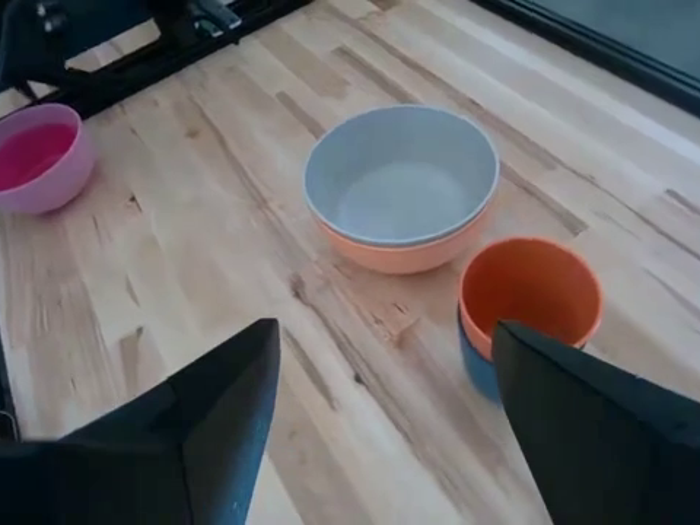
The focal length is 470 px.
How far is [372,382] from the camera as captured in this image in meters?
0.396

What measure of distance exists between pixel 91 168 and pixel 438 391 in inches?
19.27

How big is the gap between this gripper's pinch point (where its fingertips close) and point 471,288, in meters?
0.206

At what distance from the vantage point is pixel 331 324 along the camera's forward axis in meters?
0.433

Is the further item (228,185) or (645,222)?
(228,185)

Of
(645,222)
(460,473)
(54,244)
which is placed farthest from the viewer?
(54,244)

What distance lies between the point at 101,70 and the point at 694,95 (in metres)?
0.770

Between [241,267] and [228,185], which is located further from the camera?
[228,185]

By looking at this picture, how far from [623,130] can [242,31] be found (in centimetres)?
55.4

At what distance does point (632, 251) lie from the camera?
0.423 meters

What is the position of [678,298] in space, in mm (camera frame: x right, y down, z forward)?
(274, 30, 393)

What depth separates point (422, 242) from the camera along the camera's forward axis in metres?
0.371

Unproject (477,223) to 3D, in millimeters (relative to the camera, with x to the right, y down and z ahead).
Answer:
(103, -31, 385)

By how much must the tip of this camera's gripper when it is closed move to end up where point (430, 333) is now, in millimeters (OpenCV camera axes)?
(61, 43, 303)

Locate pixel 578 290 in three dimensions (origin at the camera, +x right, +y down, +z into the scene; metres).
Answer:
(0.139, 0.017, 0.288)

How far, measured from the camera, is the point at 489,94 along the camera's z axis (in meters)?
0.566

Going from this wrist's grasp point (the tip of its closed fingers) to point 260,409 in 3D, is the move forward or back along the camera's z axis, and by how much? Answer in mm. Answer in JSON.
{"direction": "back", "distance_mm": 22}

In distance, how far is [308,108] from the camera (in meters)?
0.608

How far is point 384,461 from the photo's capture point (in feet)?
1.185

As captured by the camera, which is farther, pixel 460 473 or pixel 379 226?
pixel 379 226

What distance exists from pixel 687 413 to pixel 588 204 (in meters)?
0.440

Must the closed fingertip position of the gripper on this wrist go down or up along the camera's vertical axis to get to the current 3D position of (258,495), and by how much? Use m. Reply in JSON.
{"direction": "down", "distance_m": 0.161}

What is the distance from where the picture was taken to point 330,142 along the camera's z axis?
432 mm

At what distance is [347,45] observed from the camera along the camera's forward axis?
67.3 cm

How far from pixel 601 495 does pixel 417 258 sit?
0.323 metres

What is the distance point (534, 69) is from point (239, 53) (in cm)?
41.9

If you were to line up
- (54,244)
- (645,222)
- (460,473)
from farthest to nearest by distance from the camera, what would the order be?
(54,244) > (645,222) > (460,473)
